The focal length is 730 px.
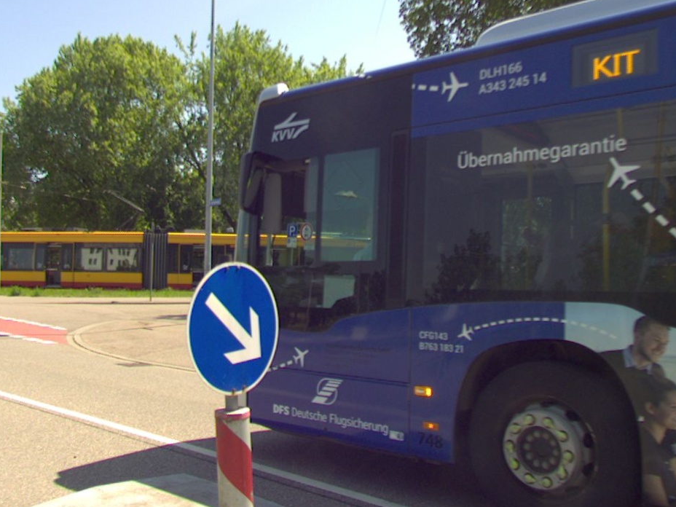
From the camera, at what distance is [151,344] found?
46.4 feet

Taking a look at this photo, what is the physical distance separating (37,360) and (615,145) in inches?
411

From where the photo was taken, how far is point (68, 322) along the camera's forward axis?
20.2 m

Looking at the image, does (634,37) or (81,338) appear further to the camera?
(81,338)

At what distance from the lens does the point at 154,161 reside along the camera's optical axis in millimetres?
52315

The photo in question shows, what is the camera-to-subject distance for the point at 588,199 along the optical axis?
4.07 meters

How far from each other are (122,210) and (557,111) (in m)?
49.0

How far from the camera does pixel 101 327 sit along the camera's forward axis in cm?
1913

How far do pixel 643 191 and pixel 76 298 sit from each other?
3128 centimetres

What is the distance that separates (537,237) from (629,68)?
98 centimetres

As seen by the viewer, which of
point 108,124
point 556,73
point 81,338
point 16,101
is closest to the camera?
point 556,73

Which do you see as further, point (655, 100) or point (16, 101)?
point (16, 101)

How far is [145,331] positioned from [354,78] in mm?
13243

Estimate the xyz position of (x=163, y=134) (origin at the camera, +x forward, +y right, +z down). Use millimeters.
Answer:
(50791, -12513, -8250)

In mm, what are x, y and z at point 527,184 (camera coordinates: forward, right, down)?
(4307, 1081, -389)

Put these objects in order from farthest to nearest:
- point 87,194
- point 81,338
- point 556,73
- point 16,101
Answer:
point 16,101 > point 87,194 > point 81,338 > point 556,73

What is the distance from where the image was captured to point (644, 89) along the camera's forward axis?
391 centimetres

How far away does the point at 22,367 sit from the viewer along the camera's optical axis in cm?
1073

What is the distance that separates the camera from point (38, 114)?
5161cm

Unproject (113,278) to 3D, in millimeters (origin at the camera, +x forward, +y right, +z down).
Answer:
(37933, -12042, 1280)

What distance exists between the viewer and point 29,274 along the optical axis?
38530 millimetres

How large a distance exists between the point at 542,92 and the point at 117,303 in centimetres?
2836
